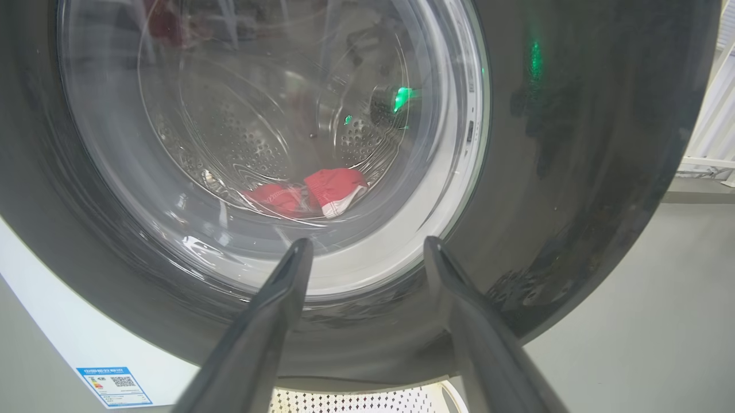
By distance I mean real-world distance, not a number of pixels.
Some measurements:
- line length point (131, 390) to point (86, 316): 16.7 centimeters
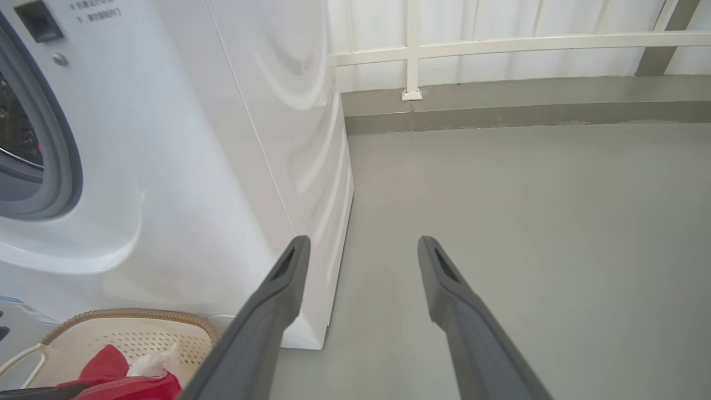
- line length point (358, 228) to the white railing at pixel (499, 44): 82.2 centimeters
